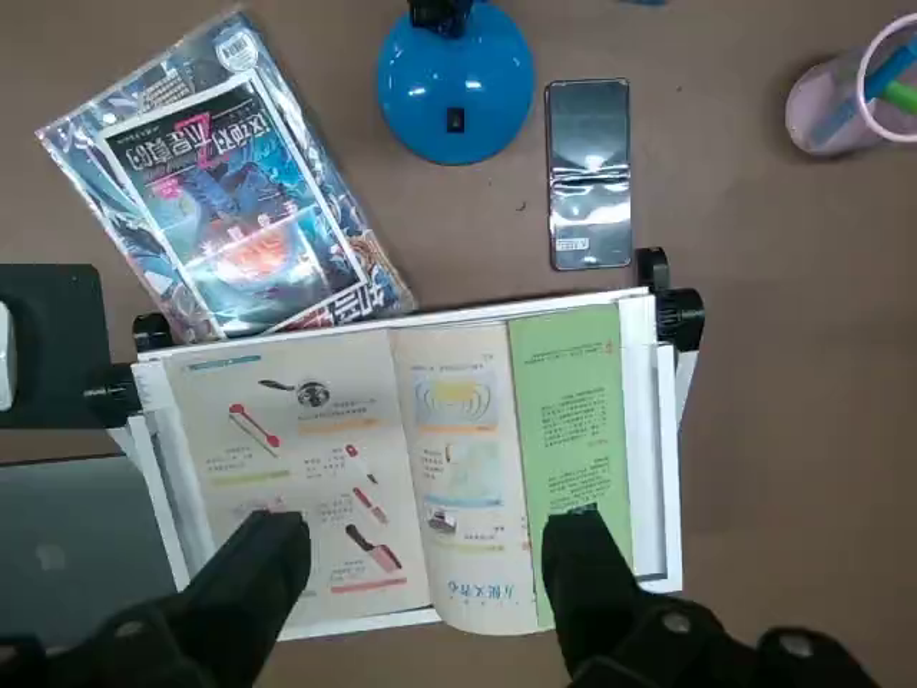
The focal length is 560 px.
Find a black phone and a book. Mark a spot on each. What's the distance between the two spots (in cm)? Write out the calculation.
Black phone: pixel (592, 174), depth: about 50.7 cm
Book: pixel (431, 446), depth: about 40.8 cm
Offset across the image: about 27.2 cm
Depth offset = 50.7 - 40.8 = 9.9 cm
Straight-line distance = sqrt(offset across the image^2 + depth offset^2) = sqrt(27.2^2 + 9.9^2) = 28.9 cm
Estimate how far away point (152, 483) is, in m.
0.432
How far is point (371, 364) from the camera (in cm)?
41.4
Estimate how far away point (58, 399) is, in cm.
54.6
